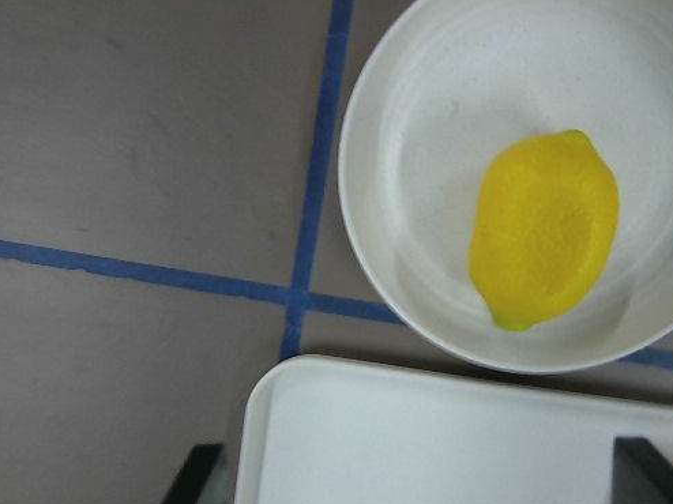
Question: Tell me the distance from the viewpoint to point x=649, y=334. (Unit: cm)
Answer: About 30.3 centimeters.

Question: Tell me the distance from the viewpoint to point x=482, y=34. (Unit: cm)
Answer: About 29.4 centimeters.

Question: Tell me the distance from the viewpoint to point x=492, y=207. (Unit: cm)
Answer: About 27.0 centimeters.

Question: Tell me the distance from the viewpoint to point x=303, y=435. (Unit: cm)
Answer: About 35.3 centimeters.

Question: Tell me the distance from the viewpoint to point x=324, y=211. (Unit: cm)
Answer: About 32.6 centimeters.

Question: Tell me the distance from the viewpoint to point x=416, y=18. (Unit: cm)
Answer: About 27.7 centimeters.

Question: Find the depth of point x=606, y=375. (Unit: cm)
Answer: It's about 33.6 centimeters away.

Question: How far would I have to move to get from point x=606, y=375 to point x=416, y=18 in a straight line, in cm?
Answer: 21.1 centimeters

